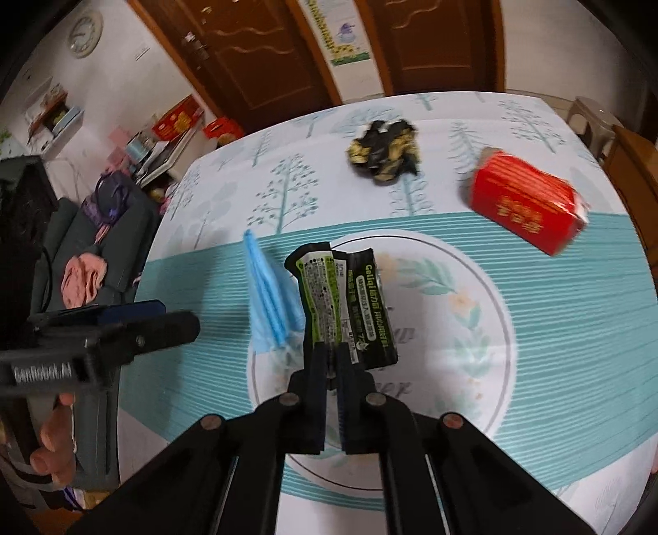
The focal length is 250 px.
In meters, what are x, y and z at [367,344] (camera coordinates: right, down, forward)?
(0.021, 0.033, 0.134)

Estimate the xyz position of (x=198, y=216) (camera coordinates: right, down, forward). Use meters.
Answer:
(-0.184, -0.095, 0.313)

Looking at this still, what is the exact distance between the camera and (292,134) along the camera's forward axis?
319 mm

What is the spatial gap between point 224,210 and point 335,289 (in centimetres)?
23.4

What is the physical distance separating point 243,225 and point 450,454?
0.275 metres

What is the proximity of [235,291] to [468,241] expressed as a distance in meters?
0.212

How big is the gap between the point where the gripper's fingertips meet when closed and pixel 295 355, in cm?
6.4

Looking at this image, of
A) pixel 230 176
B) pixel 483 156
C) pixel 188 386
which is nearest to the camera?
pixel 483 156

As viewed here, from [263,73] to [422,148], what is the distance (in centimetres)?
184.7

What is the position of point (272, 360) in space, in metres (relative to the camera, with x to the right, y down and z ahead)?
(-0.045, 0.061, 0.189)

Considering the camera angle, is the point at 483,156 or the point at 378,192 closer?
the point at 483,156

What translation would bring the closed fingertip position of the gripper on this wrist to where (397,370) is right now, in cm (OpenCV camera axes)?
(4.4, 2.1, 2.7)

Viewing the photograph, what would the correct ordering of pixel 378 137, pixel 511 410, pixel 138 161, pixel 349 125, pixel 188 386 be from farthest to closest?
pixel 138 161, pixel 349 125, pixel 188 386, pixel 378 137, pixel 511 410

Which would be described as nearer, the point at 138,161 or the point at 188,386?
the point at 188,386

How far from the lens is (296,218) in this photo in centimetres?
24.2

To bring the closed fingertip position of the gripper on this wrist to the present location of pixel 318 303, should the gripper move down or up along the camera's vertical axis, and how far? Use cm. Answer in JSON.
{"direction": "up", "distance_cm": 2.6}

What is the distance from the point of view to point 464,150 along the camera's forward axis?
0.689 ft

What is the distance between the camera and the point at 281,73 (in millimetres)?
1323

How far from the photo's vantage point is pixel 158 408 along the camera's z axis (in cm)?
21.0

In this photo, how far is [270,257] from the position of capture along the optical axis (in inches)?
9.15

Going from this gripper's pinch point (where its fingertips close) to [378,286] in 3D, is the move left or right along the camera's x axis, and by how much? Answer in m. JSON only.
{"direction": "right", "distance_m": 0.027}

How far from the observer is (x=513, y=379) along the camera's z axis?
0.125 m

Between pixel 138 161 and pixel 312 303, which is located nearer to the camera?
pixel 312 303

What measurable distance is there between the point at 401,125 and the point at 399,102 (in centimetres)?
15.6

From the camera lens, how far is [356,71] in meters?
1.178

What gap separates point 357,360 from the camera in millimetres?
132

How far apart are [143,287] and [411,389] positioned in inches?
14.61
